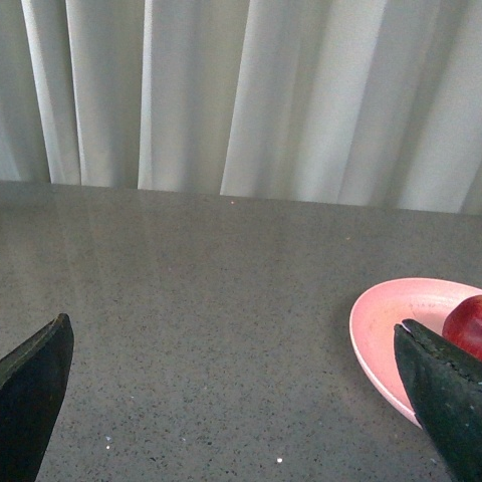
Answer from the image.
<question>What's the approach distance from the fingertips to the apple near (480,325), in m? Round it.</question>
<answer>About 0.20 metres</answer>
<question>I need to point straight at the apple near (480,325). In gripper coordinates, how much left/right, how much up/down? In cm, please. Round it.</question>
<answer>25 centimetres right, 17 centimetres down</answer>
